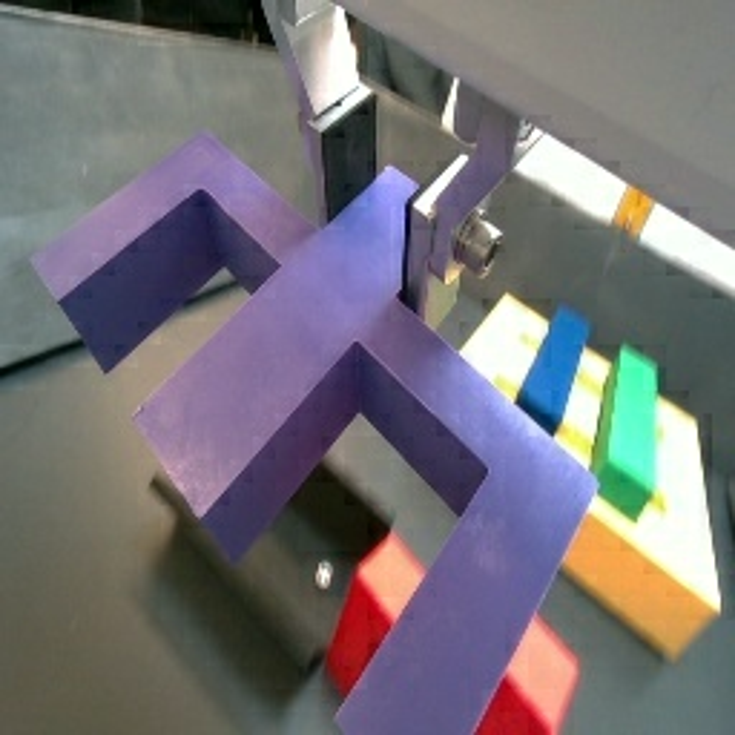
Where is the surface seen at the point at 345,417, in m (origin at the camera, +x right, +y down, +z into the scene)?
(-0.004, 0.011, 0.135)

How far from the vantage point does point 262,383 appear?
11.5cm

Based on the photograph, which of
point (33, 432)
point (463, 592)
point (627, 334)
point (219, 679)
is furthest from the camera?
point (627, 334)

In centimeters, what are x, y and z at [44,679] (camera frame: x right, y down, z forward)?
(-15.2, 11.3, 21.4)

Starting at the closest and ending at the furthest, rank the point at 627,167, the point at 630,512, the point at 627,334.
the point at 627,167
the point at 630,512
the point at 627,334

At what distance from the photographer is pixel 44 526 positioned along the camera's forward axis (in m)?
0.261

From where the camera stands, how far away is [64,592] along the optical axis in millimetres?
241

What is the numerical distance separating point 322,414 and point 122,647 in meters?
0.188

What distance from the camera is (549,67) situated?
6.5 centimetres

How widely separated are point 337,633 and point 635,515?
242 mm

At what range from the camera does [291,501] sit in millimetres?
318

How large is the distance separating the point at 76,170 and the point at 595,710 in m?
0.499

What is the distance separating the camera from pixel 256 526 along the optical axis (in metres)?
0.119

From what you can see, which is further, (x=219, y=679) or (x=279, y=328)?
(x=219, y=679)

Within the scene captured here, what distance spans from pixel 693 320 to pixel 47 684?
0.661 metres

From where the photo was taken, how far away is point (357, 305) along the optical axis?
5.00 inches

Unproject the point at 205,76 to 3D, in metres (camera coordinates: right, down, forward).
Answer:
(-0.173, -0.245, 0.499)

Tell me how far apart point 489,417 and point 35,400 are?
33.3cm

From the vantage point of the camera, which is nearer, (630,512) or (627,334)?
(630,512)

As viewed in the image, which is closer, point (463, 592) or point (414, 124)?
point (463, 592)

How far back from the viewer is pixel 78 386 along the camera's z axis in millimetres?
336

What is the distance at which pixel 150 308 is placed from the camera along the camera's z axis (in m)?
0.157

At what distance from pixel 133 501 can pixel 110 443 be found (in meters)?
0.044
